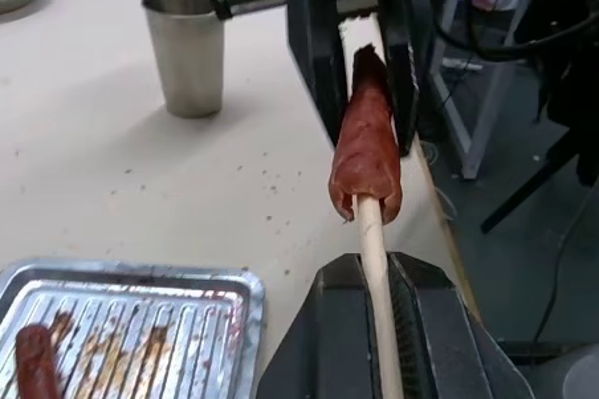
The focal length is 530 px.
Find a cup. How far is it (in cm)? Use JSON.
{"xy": [187, 32], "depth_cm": 38.7}
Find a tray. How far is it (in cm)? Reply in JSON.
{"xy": [158, 342], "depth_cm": 25.1}
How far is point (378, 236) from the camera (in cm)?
10.3
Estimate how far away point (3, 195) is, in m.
0.325
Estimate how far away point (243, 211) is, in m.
0.338
